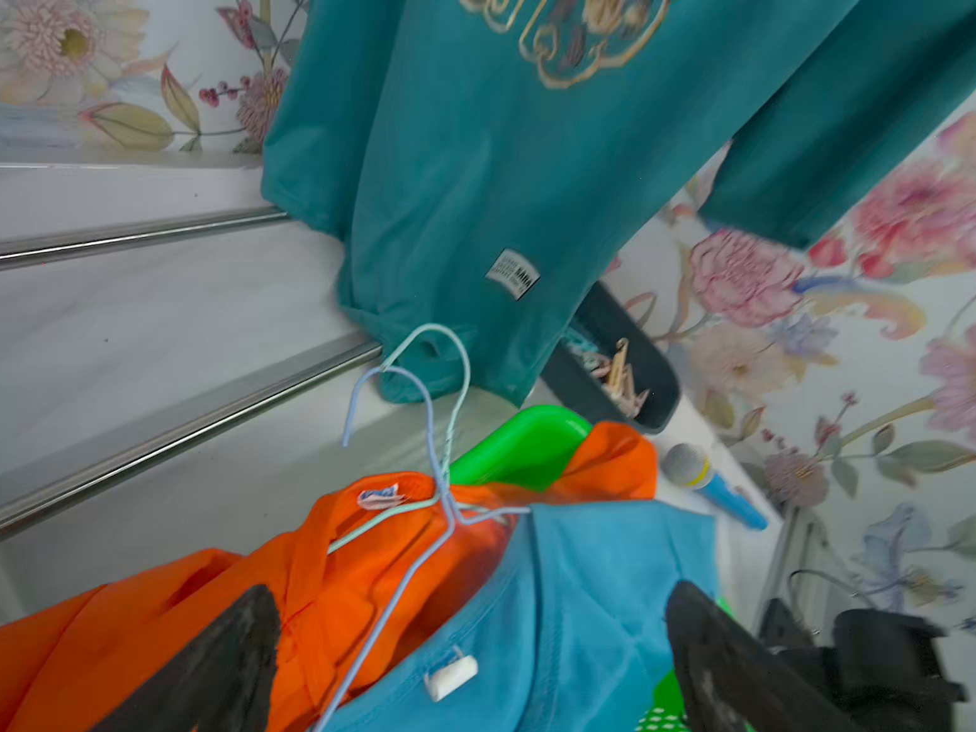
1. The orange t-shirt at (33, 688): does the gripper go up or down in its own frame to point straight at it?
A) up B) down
B) down
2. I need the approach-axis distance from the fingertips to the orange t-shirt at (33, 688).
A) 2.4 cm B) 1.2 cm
A) 2.4 cm
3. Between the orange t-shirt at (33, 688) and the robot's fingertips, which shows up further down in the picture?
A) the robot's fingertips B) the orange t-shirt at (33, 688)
B) the orange t-shirt at (33, 688)
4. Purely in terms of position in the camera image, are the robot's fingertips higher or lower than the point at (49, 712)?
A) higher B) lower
A) higher
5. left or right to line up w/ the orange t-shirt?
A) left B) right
A) left
